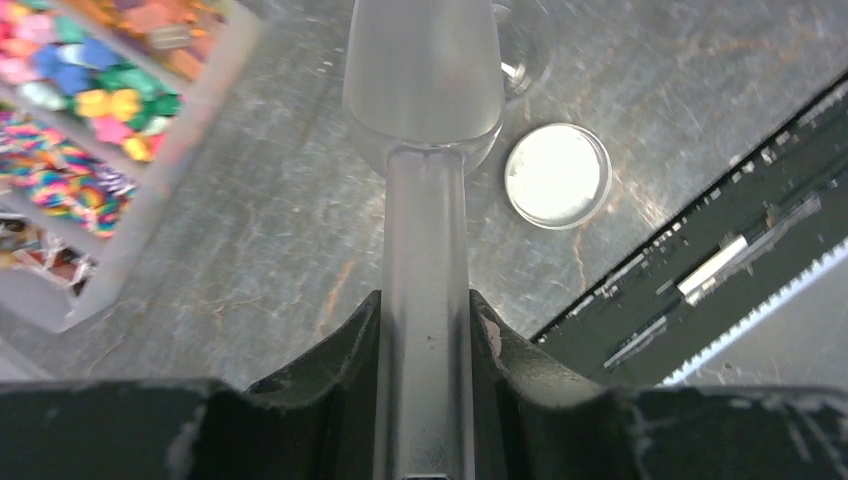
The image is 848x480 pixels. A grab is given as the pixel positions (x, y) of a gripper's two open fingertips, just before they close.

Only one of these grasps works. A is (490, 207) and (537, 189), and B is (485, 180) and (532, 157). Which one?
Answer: A

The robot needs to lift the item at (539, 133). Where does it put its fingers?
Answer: [[493, 196], [530, 194]]

